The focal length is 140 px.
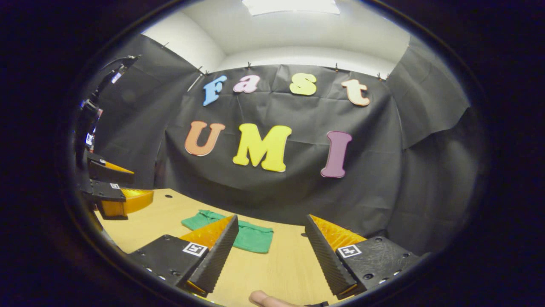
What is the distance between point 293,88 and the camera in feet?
2.853

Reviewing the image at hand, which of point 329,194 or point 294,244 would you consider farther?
point 329,194

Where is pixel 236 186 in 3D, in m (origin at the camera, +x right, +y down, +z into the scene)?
(-0.230, 0.202, 0.803)

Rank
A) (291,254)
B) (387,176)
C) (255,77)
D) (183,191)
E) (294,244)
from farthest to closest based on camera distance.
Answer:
(255,77) → (183,191) → (387,176) → (294,244) → (291,254)

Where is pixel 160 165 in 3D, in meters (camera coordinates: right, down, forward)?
(-0.941, 0.078, 0.830)

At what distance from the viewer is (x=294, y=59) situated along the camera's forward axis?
1.256 meters

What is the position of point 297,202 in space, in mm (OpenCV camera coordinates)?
(142, 302, 749)

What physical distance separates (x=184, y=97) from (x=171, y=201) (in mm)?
1076

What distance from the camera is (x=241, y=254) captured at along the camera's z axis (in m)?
0.357

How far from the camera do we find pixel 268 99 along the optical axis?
88.3cm

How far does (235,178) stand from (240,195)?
0.391ft

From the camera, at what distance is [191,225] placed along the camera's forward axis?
1.444ft

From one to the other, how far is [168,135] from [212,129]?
44.0cm

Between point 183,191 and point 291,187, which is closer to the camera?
point 291,187

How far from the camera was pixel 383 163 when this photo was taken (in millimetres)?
633

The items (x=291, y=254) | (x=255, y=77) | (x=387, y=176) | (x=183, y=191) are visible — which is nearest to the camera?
(x=291, y=254)

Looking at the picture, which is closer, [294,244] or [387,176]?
[294,244]

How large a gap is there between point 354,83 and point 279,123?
29.39 inches

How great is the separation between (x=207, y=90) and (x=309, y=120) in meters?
0.991

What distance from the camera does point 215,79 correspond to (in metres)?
1.063

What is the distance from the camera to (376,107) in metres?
0.701

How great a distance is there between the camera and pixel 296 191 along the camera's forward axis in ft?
2.468

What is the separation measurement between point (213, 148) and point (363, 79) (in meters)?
1.372
